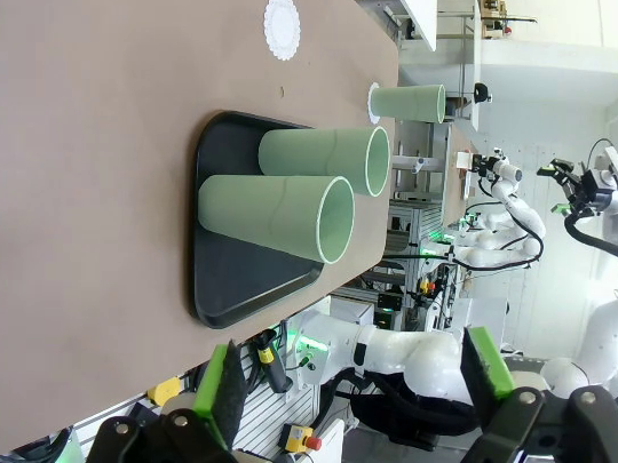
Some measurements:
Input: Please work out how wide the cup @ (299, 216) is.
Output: Approx. 7.1cm.
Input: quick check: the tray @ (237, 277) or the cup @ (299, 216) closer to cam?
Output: The cup.
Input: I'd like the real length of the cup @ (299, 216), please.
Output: Approx. 17.0cm.
